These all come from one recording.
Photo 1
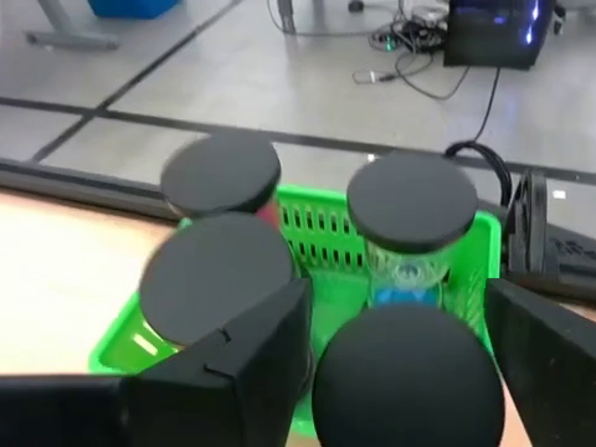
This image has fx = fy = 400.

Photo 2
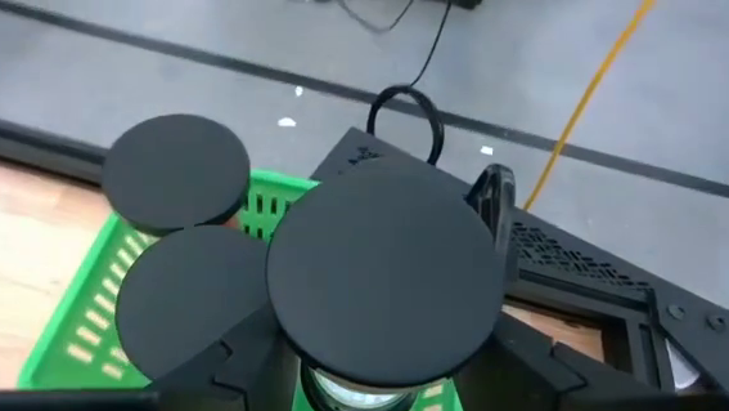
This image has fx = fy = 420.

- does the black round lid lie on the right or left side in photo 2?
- left
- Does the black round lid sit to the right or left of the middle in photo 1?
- right
